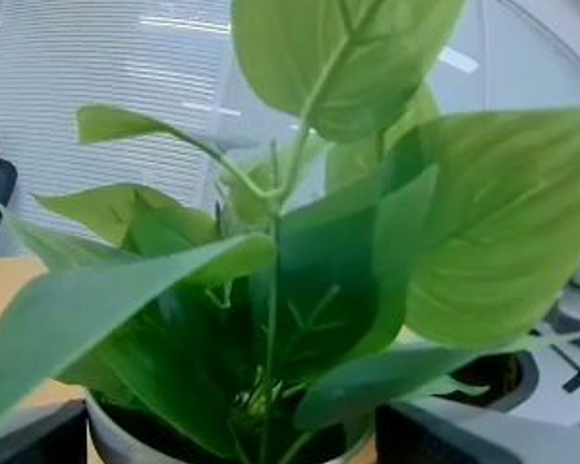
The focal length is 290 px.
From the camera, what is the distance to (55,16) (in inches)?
32.69

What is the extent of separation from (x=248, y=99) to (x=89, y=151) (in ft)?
1.99

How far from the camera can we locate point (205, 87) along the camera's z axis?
0.97 meters

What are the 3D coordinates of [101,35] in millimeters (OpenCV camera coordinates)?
(-690, -789, 883)

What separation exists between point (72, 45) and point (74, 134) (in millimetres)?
387

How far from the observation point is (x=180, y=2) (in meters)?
0.94

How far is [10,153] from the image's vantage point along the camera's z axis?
2.670 ft

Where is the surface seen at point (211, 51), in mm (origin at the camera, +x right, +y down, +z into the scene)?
(-267, -677, 975)

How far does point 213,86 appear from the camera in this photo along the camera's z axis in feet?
3.21

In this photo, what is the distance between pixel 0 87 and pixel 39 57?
0.694 feet

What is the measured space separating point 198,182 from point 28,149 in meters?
0.70

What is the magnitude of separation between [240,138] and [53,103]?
2.439 feet

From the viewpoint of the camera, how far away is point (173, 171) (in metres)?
0.96

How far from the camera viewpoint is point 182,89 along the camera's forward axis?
3.139 feet

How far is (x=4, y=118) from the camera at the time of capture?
80.1 centimetres

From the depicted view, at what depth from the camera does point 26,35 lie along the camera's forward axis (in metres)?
0.80

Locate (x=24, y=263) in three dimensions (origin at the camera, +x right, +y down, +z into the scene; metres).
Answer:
(-0.506, 0.051, 0.418)

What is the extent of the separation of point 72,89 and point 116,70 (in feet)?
0.62
